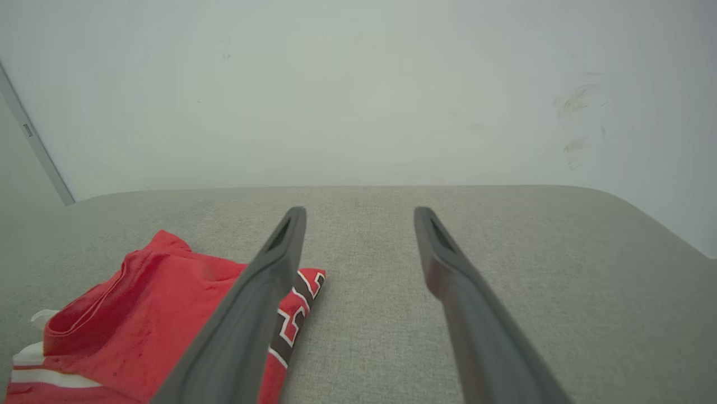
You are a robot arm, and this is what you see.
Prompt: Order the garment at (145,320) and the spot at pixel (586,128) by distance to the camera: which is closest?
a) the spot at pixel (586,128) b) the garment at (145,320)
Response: b)

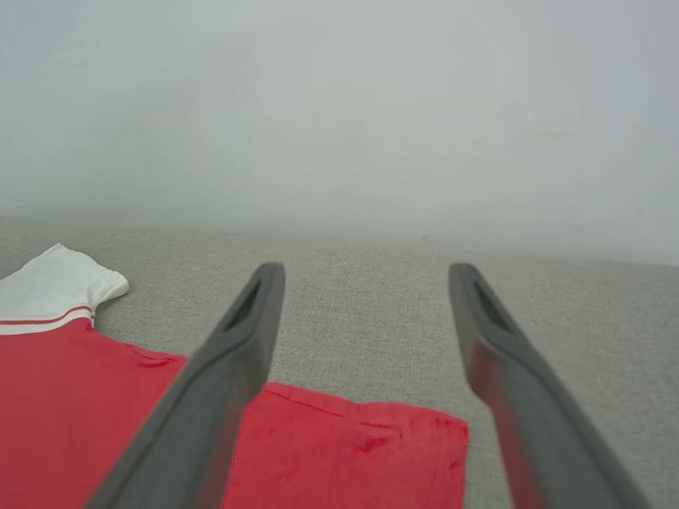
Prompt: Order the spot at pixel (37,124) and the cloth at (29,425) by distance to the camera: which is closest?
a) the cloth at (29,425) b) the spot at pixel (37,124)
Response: a)

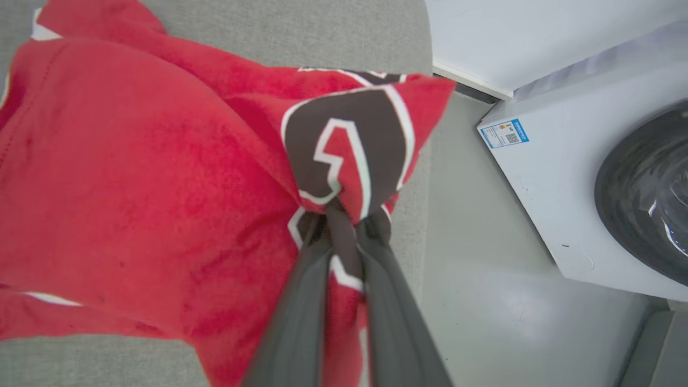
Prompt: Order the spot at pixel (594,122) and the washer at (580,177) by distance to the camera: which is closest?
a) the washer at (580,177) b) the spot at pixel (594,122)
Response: b)

